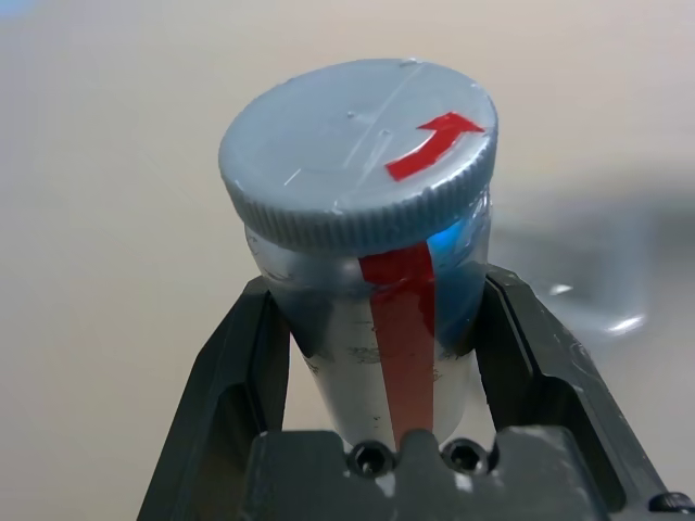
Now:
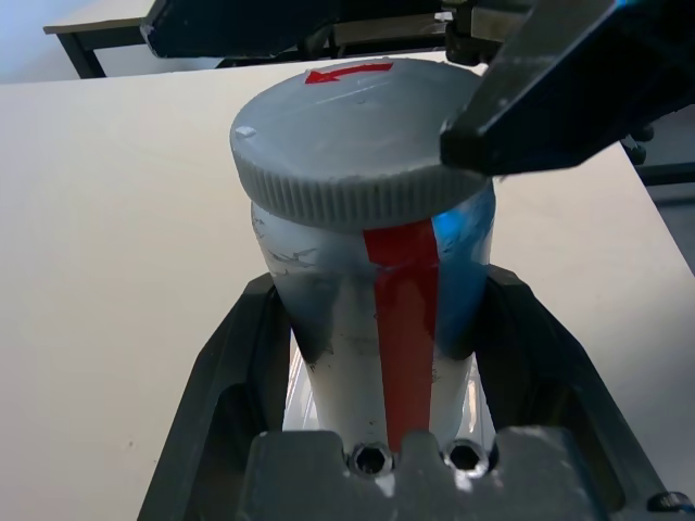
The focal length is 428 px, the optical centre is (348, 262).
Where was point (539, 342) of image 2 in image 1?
on the gripper
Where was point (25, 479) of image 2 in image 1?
[203, 283]
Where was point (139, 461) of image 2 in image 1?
hidden
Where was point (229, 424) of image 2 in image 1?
on the gripper
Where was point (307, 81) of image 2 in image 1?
moved
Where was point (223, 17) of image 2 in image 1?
out of view
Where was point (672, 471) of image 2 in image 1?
out of view
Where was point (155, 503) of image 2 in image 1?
on the gripper
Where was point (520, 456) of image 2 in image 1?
on the gripper
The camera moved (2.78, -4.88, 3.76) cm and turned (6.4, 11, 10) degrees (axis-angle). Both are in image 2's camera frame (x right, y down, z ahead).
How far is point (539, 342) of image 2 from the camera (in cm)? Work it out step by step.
Match in image 1: it moves with the camera, so can't triangulate
Depth by eye ~ 9.3 cm
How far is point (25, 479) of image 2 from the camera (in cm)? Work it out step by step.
Match in image 1: (203, 283)
Lens distortion: small
Corrected for the turn = (203, 283) rotated by (-6.4, -11, -10) degrees = (112, 371)
Parallax in y = 371 - 479 = -108 px
Pixels from centre = 371 - 262 = 109 px
Depth = (focal length * move down - pixels from centre * move ahead) / parallax = (428 * (-4.88) - 109 * 3.76) / (-108) = (-2088.64 - 409.84) / (-108) = -2498.48 / (-108) = 23.1 cm
